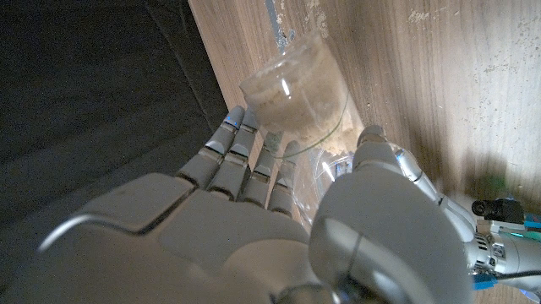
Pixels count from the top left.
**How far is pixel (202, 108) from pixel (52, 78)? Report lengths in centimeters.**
27.9 cm

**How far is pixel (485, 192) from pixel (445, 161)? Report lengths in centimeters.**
6.2 cm

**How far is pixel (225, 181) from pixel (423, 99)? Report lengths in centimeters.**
31.3 cm

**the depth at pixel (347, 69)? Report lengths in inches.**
12.7 in

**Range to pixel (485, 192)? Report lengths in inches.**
10.7 in

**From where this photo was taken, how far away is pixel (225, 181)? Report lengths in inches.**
4.0 in

